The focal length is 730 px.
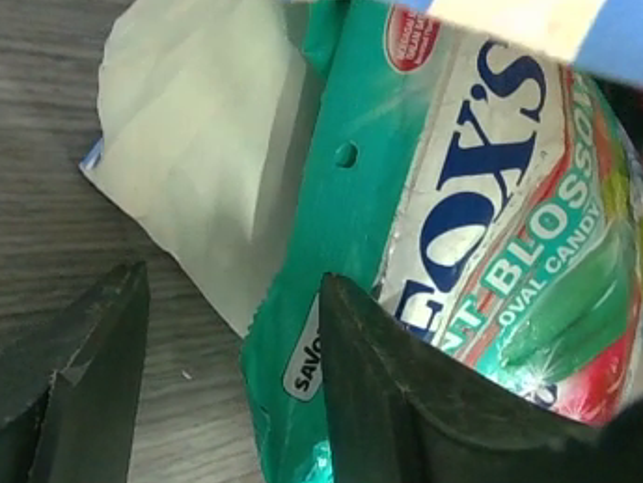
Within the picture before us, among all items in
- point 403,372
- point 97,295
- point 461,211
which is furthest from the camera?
point 461,211

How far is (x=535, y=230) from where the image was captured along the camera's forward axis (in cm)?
15.6

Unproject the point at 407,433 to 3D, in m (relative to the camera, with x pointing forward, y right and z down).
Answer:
(0.075, 0.008, 0.019)

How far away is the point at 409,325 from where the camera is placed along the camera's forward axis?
144 mm

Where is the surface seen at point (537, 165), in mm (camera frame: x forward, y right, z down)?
(151, 43, -16)

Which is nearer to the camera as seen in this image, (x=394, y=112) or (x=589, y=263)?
(x=394, y=112)

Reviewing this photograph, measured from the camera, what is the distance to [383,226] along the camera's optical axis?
5.55 inches

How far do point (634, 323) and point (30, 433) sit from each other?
0.509ft

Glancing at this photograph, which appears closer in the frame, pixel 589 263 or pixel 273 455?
pixel 273 455

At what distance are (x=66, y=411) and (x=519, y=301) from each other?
104 millimetres

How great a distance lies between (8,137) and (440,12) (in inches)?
3.71

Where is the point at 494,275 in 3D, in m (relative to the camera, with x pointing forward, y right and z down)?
(0.152, 0.034, 0.007)

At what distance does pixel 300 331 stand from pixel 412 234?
0.029 m

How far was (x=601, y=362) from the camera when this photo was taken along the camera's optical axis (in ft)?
0.581

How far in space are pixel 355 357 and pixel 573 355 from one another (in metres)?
0.086

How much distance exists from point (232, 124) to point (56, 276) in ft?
0.163

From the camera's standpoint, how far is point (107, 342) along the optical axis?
10.4 centimetres

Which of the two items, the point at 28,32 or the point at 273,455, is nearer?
the point at 28,32

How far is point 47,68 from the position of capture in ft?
0.423

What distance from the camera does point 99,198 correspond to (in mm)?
141

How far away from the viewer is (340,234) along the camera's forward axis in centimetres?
14.5

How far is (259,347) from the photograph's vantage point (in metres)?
0.150

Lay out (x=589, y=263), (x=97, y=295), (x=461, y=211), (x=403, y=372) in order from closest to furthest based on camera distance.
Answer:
(x=403, y=372), (x=97, y=295), (x=461, y=211), (x=589, y=263)
